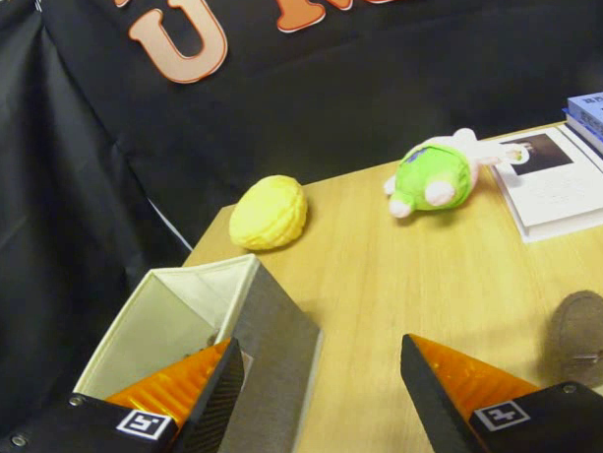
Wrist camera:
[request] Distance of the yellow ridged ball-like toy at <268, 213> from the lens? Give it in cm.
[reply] ~57.7 cm.
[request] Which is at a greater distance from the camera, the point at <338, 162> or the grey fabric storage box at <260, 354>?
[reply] The point at <338, 162>.
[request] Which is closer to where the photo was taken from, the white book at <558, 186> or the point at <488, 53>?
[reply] The white book at <558, 186>.
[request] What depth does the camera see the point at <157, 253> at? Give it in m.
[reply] ~1.039 m.
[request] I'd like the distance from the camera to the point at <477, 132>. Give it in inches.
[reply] ~25.8 in.
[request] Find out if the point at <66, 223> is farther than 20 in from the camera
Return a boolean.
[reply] True
